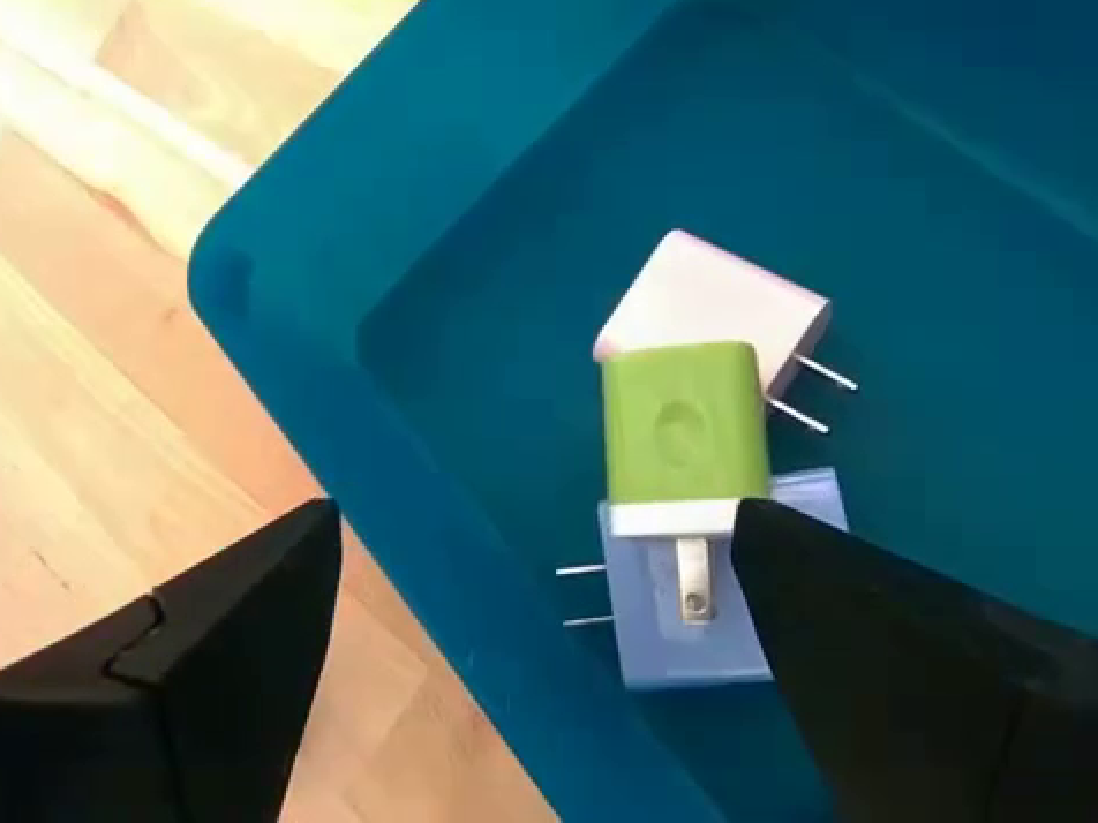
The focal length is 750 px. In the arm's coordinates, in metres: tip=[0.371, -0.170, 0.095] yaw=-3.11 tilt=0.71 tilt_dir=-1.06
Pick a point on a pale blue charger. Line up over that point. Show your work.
Pale blue charger: pixel (656, 648)
Spot straight below the gripper: (643, 555)
Gap right in the image ≈ 0.000 m
Gap up in the image ≈ -0.022 m
Image right, in the arm's axes = (cos(yaw), sin(yaw)) = (cos(-3.11), sin(-3.11)) = (-1.000, -0.032)
Image up, in the arm's axes = (-sin(yaw), cos(yaw)) = (0.032, -1.000)
Move = gap right · image right + gap up · image up = 0.000 · (-1.000, -0.032) + (-0.022) · (0.032, -1.000) = (-0.001, 0.022) m
New position = tip + move = (0.371, -0.170) + (-0.001, 0.022) = (0.370, -0.148) m
Length of the move = √((-0.001)² + 0.022²) = 0.022 m
Lined up before moving (within 0.02 m)? 0.022 ≥ 0.02, so no
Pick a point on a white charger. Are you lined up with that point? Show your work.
White charger: pixel (713, 305)
Spot straight below the gripper: (643, 555)
Gap right in the image ≈ 0.021 m
Gap up in the image ≈ 0.059 m
Image right, in the arm's axes = (cos(yaw), sin(yaw)) = (cos(-3.11), sin(-3.11)) = (-1.000, -0.032)
Image up, in the arm's axes = (-sin(yaw), cos(yaw)) = (0.032, -1.000)
Move = gap right · image right + gap up · image up = 0.021 · (-1.000, -0.032) + 0.059 · (0.032, -1.000) = (-0.019, -0.060) m
New position = tip + move = (0.371, -0.170) + (-0.019, -0.060) = (0.352, -0.230) m
Length of the move = √((-0.019)² + (-0.060)²) = 0.063 m
Lined up (within 0.02 m)? 0.063 ≥ 0.02, so no
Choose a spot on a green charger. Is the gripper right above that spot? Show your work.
Green charger: pixel (683, 427)
Spot straight below the gripper: (643, 555)
Gap right in the image ≈ 0.014 m
Gap up in the image ≈ 0.026 m
Image right, in the arm's axes = (cos(yaw), sin(yaw)) = (cos(-3.11), sin(-3.11)) = (-1.000, -0.032)
Image up, in the arm's axes = (-sin(yaw), cos(yaw)) = (0.032, -1.000)
Move = gap right · image right + gap up · image up = 0.014 · (-1.000, -0.032) + 0.026 · (0.032, -1.000) = (-0.013, -0.026) m
New position = tip + move = (0.371, -0.170) + (-0.013, -0.026) = (0.358, -0.196) m
Length of the move = √((-0.013)² + (-0.026)²) = 0.029 m
Lined up (within 0.02 m)? 0.029 ≥ 0.02, so no
